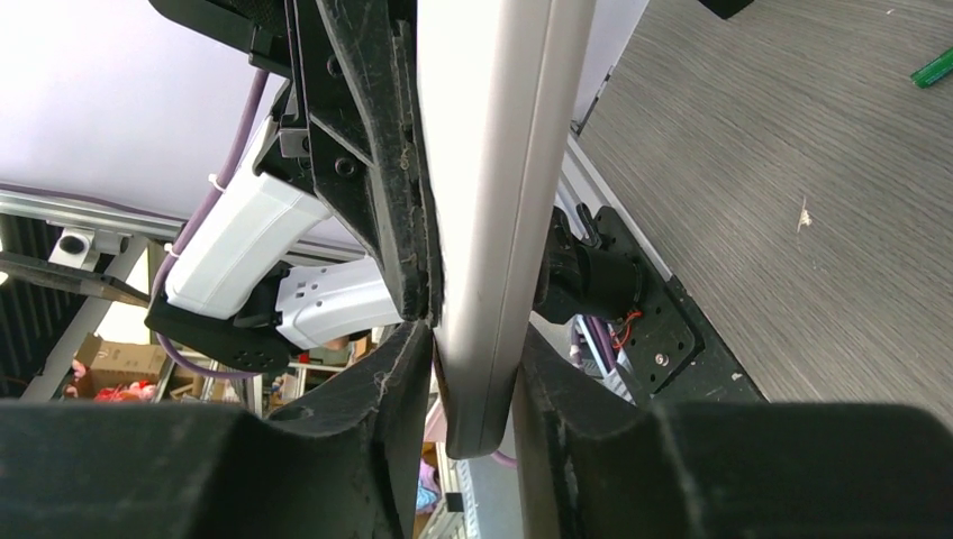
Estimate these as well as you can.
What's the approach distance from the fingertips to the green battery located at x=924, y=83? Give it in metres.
approximately 0.161 m
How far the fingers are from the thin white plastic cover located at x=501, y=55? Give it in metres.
approximately 0.097 m
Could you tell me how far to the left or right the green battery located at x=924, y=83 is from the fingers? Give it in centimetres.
right 24.1 cm
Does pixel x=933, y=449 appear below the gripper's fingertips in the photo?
yes
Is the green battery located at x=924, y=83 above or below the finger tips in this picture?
above
